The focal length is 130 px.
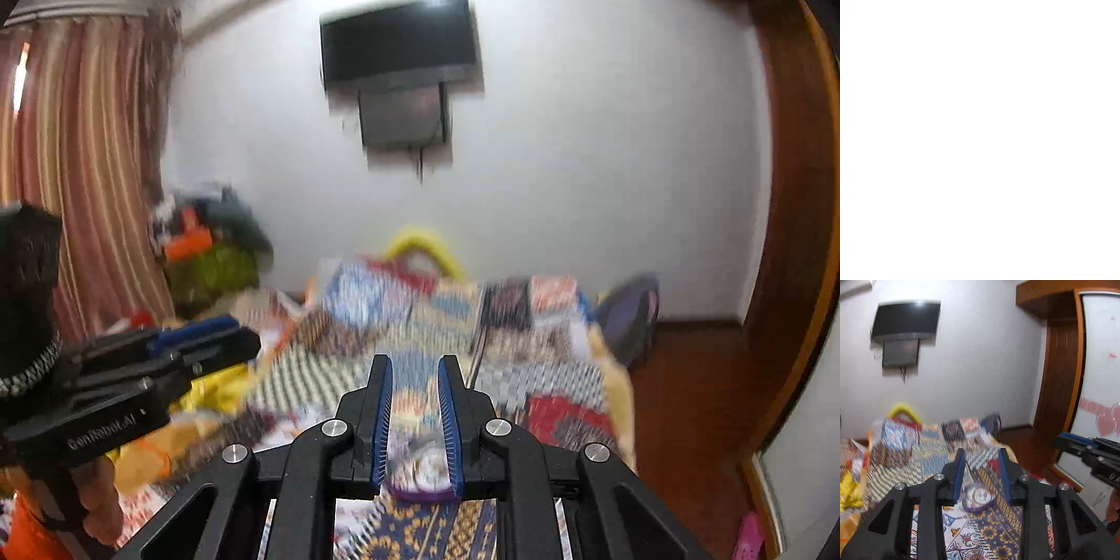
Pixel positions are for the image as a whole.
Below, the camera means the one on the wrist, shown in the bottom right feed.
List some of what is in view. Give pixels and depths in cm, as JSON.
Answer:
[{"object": "patterned bedspread", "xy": [994, 529], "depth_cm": 25.8}, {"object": "yellow-handled bag", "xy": [902, 413], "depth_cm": 132.0}, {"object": "wooden wardrobe", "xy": [1064, 370], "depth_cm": 159.6}]

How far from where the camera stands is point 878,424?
610 mm

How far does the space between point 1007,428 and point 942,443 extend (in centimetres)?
159.1

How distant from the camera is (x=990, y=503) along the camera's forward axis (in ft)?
1.059

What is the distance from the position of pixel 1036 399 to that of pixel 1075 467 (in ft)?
4.792

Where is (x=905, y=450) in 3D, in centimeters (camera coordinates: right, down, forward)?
(-38.2, 15.4, 58.5)

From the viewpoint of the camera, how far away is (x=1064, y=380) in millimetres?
1613

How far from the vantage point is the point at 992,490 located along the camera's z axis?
395mm

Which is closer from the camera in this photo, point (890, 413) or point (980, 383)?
point (890, 413)

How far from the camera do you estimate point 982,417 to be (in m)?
1.866

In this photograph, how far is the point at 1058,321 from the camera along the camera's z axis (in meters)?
1.424

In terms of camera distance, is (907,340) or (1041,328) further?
(1041,328)

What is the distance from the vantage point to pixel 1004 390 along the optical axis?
1.875 meters

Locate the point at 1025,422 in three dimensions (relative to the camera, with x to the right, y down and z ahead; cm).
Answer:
(85.2, 5.1, 236.8)

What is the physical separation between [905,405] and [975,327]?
1238 mm

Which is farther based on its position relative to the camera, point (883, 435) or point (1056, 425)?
point (1056, 425)

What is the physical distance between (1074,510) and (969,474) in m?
0.455

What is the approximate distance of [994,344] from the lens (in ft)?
5.014
